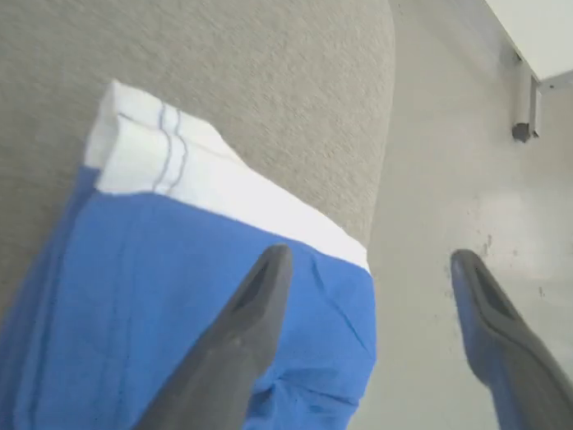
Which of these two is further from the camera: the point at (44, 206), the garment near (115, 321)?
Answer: The point at (44, 206)
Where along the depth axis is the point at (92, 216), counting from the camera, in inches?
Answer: 4.8in
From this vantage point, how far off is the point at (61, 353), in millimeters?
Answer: 124mm
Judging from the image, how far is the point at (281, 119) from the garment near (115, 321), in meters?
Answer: 0.141m
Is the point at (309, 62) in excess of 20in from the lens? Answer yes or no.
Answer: No
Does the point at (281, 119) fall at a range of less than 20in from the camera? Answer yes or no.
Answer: Yes
